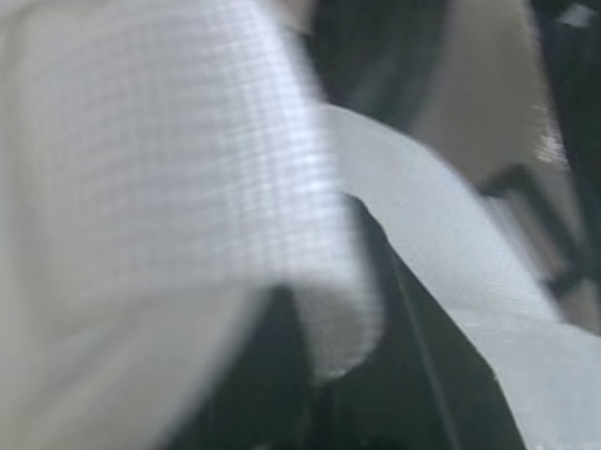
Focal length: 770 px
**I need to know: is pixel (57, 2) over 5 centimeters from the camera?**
Yes.

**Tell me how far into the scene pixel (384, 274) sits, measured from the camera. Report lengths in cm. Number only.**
6.5

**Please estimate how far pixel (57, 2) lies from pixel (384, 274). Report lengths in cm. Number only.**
3.7

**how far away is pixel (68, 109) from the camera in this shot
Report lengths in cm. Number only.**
6.1

